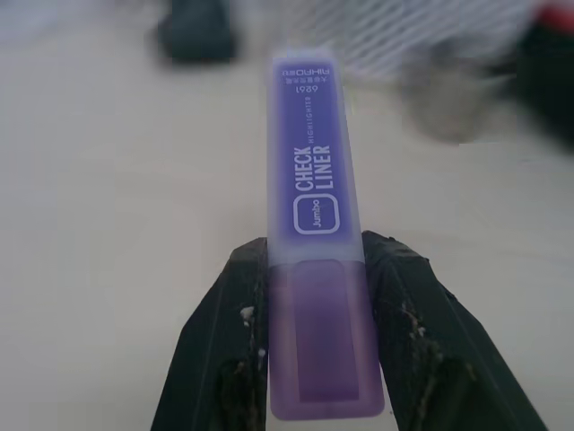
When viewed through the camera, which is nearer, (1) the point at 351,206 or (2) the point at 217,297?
(2) the point at 217,297

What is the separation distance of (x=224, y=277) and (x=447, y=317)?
1.72 inches

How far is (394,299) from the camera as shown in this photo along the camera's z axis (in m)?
0.07

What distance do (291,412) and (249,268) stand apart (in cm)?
3.1

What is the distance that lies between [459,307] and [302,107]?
2.83 inches

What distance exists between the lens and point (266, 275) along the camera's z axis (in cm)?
8.4

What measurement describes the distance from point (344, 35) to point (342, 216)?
27.1 centimetres

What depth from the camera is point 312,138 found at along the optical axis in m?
0.10

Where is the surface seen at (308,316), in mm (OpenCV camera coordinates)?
(5, 22, 79)

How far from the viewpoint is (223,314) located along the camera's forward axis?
65mm

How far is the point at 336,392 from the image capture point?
2.87 inches

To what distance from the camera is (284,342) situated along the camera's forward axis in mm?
77

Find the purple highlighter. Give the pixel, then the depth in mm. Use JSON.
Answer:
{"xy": [314, 215], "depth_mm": 91}

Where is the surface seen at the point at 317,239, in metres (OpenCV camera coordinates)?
(0.008, 0.005, 0.087)

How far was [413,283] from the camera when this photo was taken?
2.72 inches

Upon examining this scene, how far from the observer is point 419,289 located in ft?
0.22

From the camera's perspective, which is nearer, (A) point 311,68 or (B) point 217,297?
(B) point 217,297
